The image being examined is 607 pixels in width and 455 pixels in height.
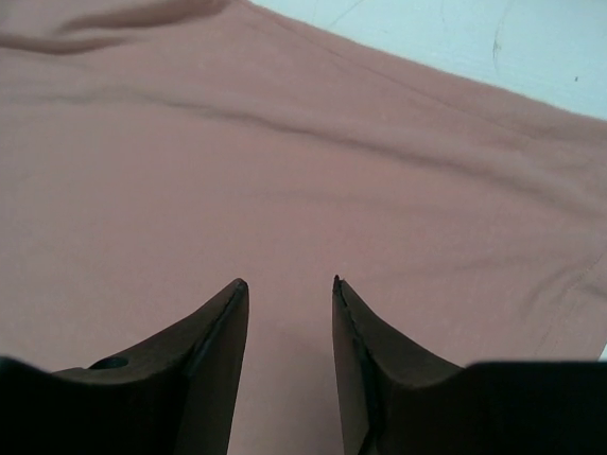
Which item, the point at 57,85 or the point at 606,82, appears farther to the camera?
the point at 57,85

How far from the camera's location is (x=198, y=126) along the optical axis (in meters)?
0.29

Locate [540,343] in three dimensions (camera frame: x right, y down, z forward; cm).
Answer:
(12.6, 6.2, 21.6)

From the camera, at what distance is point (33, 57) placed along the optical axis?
342mm

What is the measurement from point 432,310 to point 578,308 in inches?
3.01

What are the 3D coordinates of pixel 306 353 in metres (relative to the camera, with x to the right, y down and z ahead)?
(0.002, 0.073, 0.238)

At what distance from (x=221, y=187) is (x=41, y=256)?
0.14m

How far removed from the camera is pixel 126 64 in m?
0.32

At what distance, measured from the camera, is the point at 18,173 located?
313 millimetres

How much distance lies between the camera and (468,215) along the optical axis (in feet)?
0.79

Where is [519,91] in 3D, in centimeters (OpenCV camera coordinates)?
(13.5, -8.5, 26.0)

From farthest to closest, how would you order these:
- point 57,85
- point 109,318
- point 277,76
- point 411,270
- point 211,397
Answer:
point 57,85 → point 277,76 → point 109,318 → point 411,270 → point 211,397

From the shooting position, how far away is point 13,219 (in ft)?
0.99

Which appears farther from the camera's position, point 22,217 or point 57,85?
point 57,85

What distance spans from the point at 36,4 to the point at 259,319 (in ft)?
1.06

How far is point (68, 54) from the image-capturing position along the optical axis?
335mm

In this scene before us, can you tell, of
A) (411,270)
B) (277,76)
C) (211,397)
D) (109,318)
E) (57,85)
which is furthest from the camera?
(57,85)

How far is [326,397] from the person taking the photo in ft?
0.75

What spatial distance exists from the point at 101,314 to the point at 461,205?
0.24 metres

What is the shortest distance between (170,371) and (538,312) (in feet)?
0.70

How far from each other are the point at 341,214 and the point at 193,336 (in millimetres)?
175

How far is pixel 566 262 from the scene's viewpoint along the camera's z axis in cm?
22.5
